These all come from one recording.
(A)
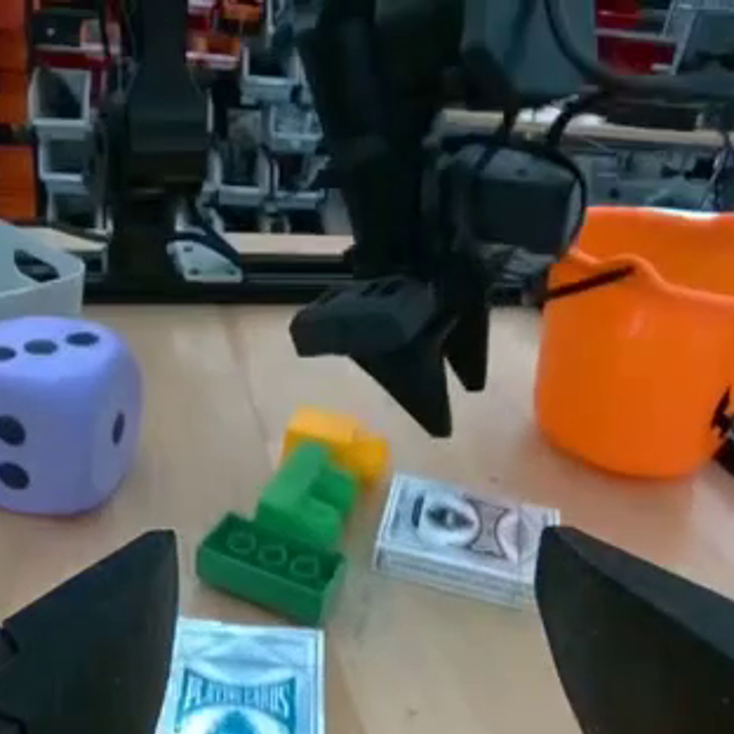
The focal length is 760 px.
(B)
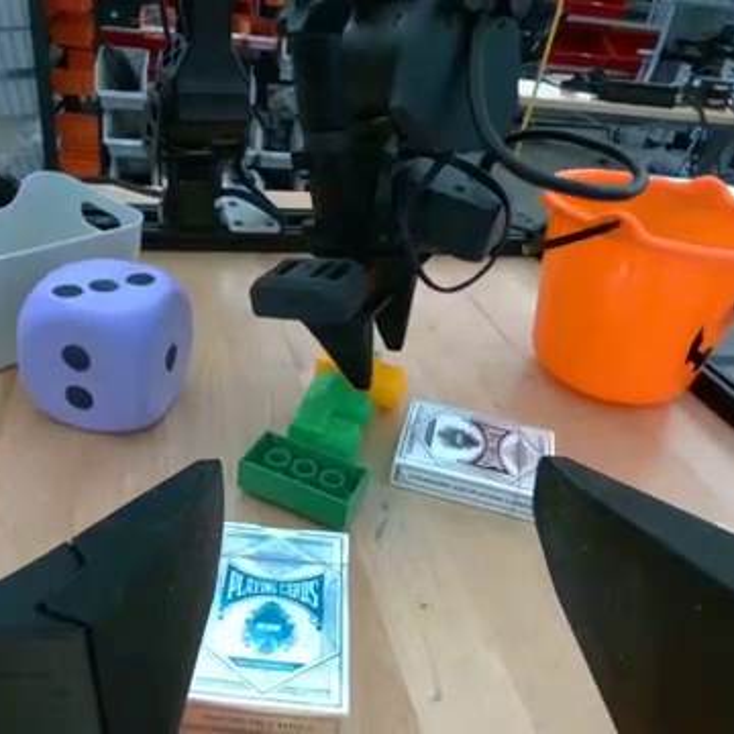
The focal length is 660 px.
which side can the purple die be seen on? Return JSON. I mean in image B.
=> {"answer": "left"}
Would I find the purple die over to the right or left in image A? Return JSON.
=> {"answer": "left"}
